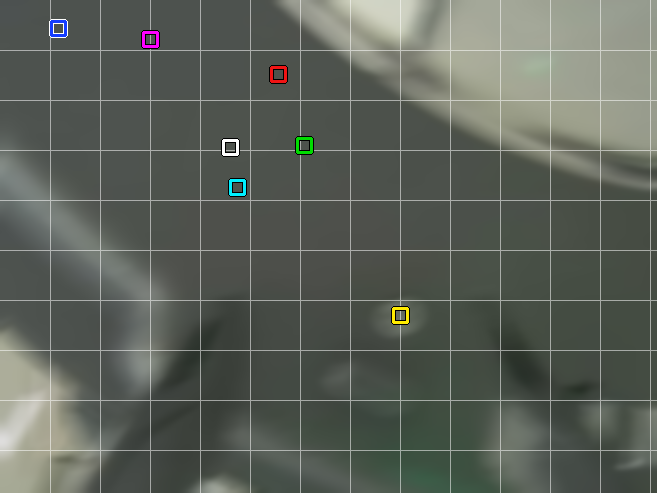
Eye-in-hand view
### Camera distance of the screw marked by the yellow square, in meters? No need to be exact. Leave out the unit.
0.11

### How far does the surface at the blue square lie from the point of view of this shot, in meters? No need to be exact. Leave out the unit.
0.10

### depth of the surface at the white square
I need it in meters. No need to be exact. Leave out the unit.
0.11

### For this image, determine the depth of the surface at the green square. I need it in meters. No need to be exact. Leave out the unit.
0.11

